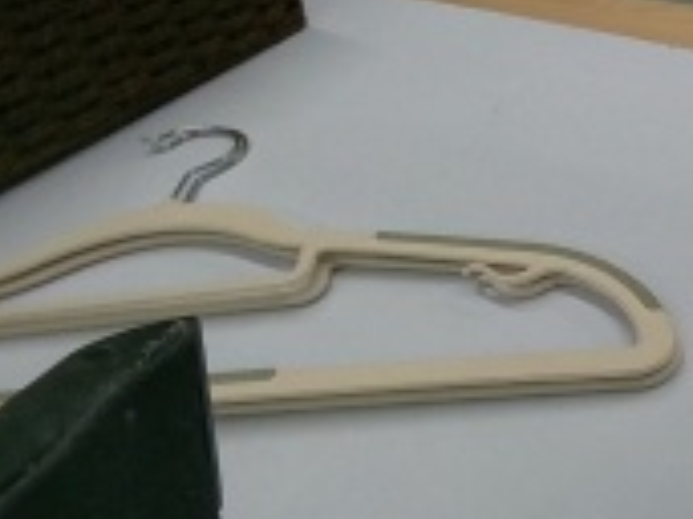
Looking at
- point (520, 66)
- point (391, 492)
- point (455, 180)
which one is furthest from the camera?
point (520, 66)

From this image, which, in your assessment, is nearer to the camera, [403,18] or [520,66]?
[520,66]

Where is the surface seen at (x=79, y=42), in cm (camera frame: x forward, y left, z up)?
(48.4, 12.9, 10.8)

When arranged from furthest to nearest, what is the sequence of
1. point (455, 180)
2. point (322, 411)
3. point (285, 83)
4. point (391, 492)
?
point (285, 83) → point (455, 180) → point (322, 411) → point (391, 492)

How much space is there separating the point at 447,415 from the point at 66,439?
0.224 meters

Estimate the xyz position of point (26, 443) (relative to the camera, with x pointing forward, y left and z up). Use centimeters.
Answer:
(7.4, 2.4, -1.4)

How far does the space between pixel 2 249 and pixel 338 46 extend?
22.0cm

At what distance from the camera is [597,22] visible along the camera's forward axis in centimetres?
54.5

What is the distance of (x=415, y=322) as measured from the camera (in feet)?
1.082

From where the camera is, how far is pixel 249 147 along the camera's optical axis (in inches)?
18.39

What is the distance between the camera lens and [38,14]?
0.468 metres

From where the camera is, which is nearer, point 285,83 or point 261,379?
point 261,379

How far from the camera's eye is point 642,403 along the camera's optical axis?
10.63 inches

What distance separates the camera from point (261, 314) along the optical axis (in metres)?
0.358

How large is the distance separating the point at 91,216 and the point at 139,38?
0.368 feet

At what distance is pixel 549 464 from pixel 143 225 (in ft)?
0.750

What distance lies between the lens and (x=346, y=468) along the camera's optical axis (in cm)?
28.3

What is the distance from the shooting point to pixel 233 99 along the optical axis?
0.518 meters

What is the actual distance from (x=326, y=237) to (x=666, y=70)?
0.203 meters

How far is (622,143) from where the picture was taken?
39.2 cm

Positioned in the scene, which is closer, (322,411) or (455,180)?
(322,411)

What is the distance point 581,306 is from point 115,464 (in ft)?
0.845

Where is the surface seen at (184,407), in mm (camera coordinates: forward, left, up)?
(91, 15, -14)
